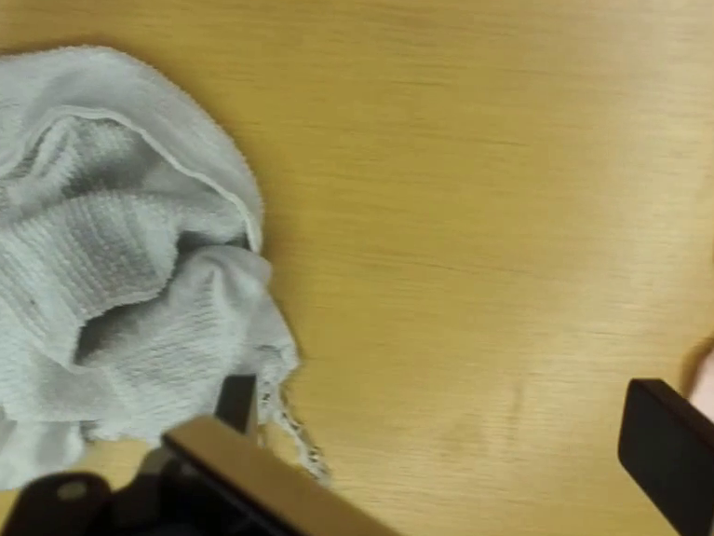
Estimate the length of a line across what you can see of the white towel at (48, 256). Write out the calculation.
Actual size ~ 24.2 cm
Edge pixels: (2, 59), (91, 437)
Size in pixels = sqrt((91 - 2)**2 + (437 - 59)**2) = 388 px
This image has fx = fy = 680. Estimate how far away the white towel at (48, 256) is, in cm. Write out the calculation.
Distance from the camera = focal length * actual size / size in pixels = 680 * 24.2 / 388 = 42.4 cm
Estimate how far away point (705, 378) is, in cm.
40.9
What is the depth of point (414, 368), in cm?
43.4
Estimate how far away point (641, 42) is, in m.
0.35
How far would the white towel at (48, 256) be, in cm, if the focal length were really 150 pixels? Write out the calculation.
Distance from the camera = focal length * actual size / size in pixels = 150 * 24.2 / 388 = 9.4 cm
